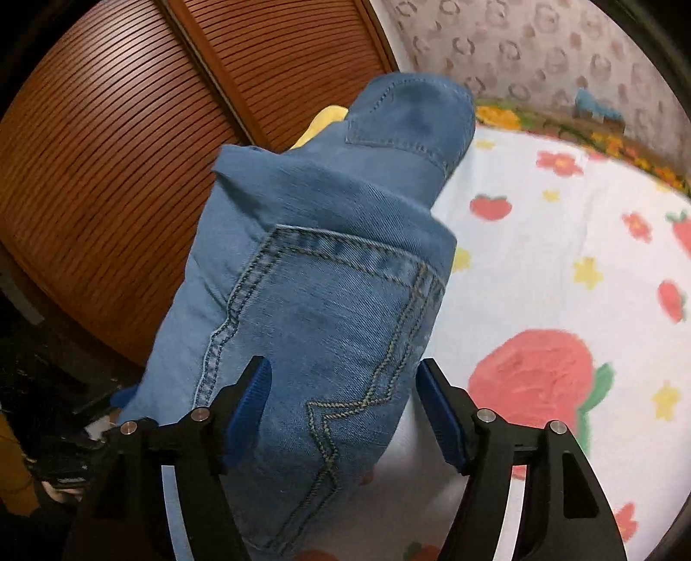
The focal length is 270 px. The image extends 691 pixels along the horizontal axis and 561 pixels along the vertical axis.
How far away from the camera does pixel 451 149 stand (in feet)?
0.726

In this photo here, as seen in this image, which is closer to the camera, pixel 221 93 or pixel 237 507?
pixel 237 507

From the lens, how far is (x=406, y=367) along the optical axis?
4.48 inches

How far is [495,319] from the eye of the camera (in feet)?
0.451

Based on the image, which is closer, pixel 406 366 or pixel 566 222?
pixel 406 366

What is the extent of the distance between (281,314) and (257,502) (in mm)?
93

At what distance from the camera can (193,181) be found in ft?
1.919

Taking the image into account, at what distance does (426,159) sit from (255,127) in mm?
604

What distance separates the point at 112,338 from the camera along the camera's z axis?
0.539m

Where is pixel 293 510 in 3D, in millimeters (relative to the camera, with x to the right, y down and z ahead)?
(-23, 99, 95)

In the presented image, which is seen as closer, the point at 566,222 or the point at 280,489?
the point at 280,489

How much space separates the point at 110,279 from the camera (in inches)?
19.81

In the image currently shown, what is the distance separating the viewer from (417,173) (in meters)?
0.201

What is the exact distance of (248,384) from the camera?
0.092 meters

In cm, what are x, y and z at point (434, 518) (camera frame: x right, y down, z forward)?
(4.1, 10.2, 8.8)

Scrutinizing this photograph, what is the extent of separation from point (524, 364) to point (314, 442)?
4.32 inches

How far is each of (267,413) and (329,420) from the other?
2.7 cm
